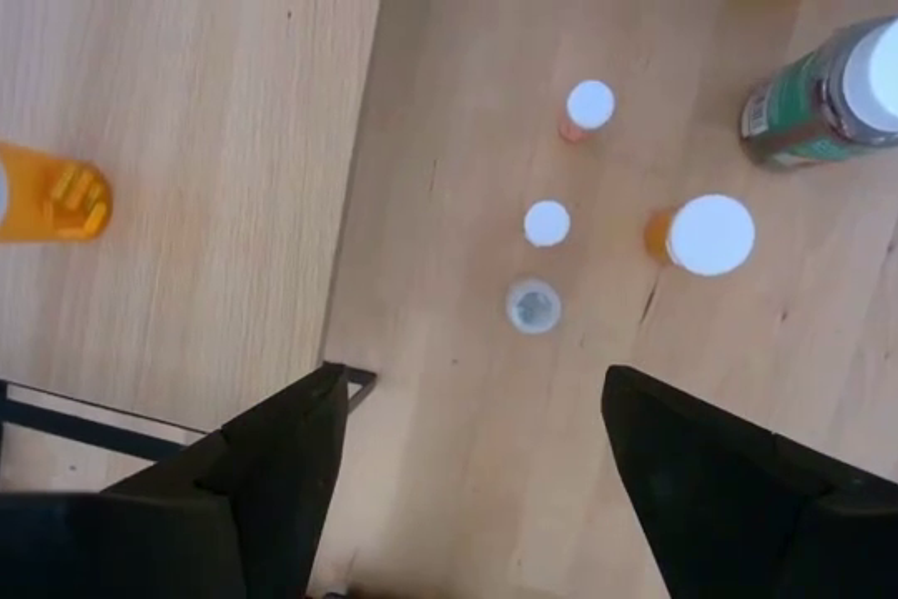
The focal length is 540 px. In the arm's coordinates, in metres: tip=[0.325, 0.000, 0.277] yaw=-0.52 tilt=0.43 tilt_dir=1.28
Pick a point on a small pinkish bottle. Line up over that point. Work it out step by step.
Small pinkish bottle: pixel (591, 99)
Going straight down, the gripper lands at: (481, 360)
Error right in the image ~ 0.065 m
Error up in the image ~ 0.152 m
Image right, in the arm's axes = (cos(yaw), sin(yaw)) = (cos(-0.52), sin(-0.52)) = (0.868, -0.497)
Image up, in the arm's axes = (-sin(yaw), cos(yaw)) = (0.497, 0.868)
Move = error right * image right + error up * image up = 0.065 * (0.868, -0.497) + 0.152 * (0.497, 0.868) = (0.132, 0.100) m
New position = tip + move = (0.325, 0.000) + (0.132, 0.100) = (0.457, 0.100) m
Distance to move = sqrt(0.132**2 + 0.100**2) = 0.166 m
Already lined up (within 0.02 m)? 0.166 >= 0.02, so no
